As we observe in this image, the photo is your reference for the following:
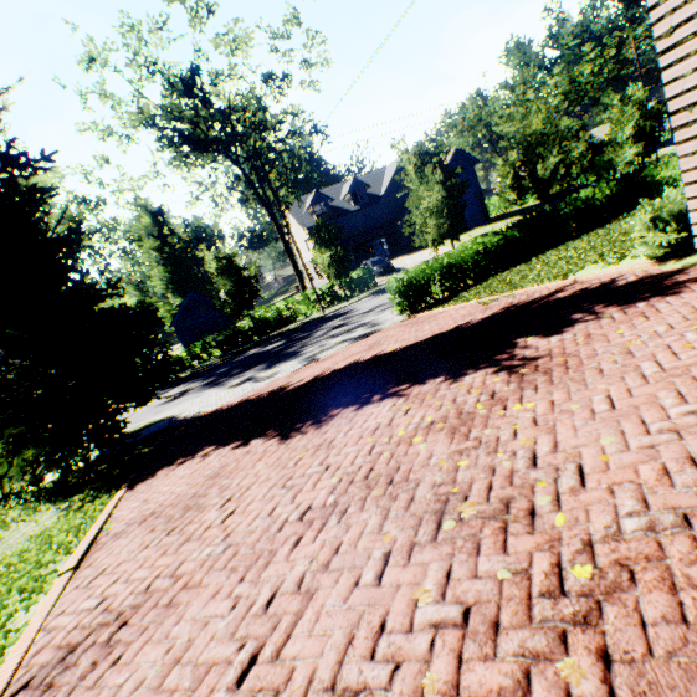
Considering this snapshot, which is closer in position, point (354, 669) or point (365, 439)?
point (354, 669)

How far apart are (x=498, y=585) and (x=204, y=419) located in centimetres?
1217

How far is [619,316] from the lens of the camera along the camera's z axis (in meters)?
5.39

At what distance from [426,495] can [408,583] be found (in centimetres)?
89

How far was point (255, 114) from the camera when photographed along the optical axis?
2719 cm

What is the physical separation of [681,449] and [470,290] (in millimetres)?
13847

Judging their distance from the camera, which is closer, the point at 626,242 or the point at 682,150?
the point at 682,150

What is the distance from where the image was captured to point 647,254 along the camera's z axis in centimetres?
682

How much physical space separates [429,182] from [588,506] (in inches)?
724

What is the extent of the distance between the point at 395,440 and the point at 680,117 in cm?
583

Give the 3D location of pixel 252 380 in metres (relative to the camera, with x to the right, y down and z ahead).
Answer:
(-3.94, 1.31, 16.66)

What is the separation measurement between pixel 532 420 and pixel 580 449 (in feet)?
2.31

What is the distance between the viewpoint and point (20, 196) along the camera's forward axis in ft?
37.4

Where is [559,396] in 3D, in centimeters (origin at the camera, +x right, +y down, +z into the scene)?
(217, 49, 401)

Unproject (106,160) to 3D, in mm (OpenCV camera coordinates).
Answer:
(-13891, -10828, 23195)

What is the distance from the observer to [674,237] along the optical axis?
6.42 metres

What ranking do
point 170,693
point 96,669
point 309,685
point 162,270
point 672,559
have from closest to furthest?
point 672,559 → point 309,685 → point 170,693 → point 96,669 → point 162,270

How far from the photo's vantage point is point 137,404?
12455 mm

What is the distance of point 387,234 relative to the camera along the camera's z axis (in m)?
49.0

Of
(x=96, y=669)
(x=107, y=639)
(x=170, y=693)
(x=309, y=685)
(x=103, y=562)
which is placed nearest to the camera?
(x=309, y=685)

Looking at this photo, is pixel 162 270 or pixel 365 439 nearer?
pixel 365 439

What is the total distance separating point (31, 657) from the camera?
3.60m

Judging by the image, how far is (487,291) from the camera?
12.7 metres
